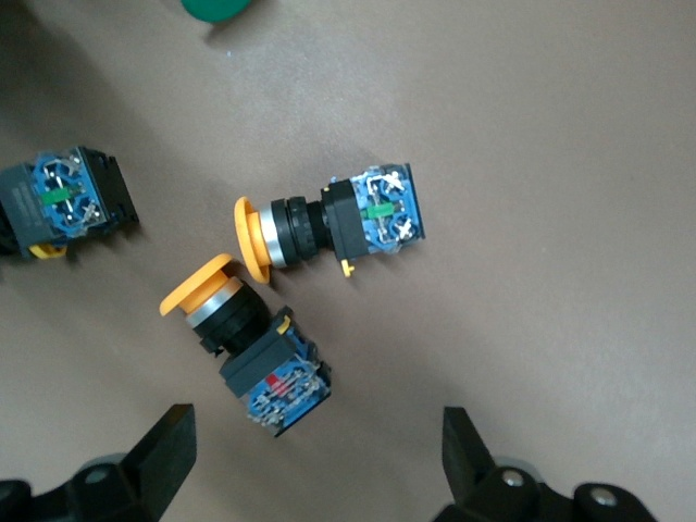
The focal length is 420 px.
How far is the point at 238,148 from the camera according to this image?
19.8 centimetres

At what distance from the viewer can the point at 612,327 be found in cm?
21.1

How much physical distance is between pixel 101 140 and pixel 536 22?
21.1 cm

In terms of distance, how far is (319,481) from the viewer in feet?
0.712

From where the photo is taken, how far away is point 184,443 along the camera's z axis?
0.460 feet

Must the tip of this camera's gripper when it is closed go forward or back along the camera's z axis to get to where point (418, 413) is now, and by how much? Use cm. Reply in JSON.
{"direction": "forward", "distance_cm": 5.0}

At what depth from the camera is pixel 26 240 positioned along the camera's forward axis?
6.76 inches

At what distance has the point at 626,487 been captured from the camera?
221 mm

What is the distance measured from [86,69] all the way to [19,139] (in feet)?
0.152

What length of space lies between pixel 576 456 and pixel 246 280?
0.634 feet

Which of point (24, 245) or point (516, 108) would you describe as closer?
point (24, 245)

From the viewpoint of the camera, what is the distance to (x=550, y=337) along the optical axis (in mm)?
211

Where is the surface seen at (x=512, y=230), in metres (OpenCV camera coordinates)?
(0.079, -0.016, 0.204)

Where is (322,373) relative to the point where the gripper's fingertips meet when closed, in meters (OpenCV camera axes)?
(-0.002, -0.009, 0.029)

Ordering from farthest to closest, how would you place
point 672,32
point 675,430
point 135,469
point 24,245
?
point 675,430
point 672,32
point 24,245
point 135,469

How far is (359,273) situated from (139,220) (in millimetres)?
109

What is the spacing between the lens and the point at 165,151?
198 millimetres

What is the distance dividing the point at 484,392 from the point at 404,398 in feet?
0.135

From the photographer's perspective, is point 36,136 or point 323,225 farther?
point 36,136

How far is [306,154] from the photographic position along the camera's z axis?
0.652ft

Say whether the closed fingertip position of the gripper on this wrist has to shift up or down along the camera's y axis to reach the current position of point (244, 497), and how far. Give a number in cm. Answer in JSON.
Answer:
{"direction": "down", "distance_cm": 6.3}

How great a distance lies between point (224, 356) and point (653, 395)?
220mm

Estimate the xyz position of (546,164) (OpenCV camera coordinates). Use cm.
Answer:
(9.4, -4.7, 20.1)

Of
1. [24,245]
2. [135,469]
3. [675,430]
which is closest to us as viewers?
[135,469]

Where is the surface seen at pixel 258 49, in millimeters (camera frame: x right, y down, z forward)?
(-43, -99, 193)

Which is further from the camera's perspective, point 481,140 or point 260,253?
point 481,140

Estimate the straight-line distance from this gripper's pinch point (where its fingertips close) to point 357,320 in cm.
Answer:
5.6
